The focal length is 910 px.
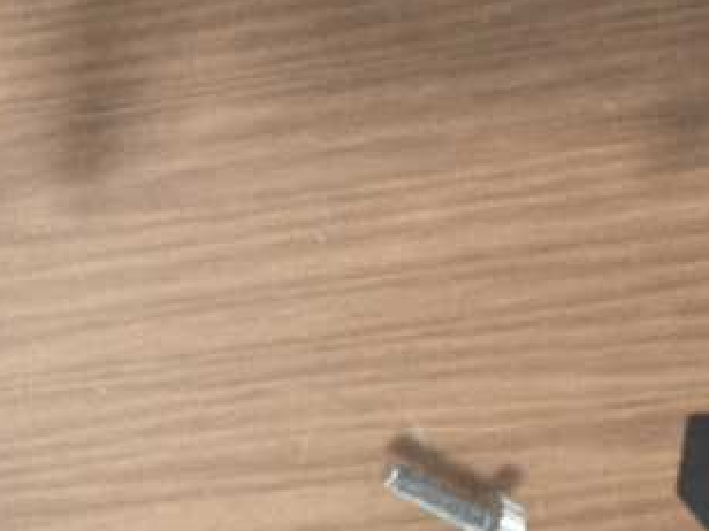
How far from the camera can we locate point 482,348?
0.18 metres

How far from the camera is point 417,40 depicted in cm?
16.4

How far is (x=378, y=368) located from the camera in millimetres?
184

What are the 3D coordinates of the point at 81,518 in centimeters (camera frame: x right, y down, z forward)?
(-5.7, 5.3, 18.4)

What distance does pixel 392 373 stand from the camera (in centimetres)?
18.4

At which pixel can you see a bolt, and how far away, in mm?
(477, 518), 187 mm

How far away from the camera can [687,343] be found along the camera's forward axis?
192 mm

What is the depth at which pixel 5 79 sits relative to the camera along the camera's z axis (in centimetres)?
15.4

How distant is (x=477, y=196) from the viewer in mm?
175

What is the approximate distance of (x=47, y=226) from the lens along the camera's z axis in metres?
0.16

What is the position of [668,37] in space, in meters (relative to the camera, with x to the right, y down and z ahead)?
(0.056, -0.041, 0.171)
